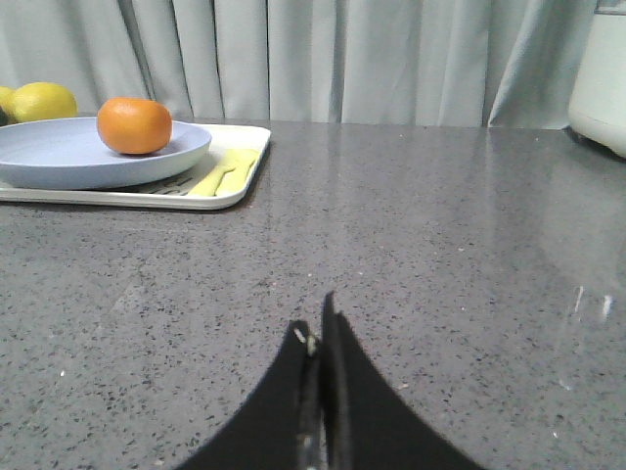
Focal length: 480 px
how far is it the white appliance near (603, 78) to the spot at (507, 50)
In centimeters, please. Estimated: 15.9 cm.
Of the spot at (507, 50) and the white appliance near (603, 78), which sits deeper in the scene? The more distant is the spot at (507, 50).
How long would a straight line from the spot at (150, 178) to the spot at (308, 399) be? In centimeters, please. Close to 37.6 cm.
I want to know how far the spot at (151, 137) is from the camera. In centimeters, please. That's 49.6 cm.
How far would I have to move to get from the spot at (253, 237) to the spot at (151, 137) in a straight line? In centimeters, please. It's about 19.9 cm.
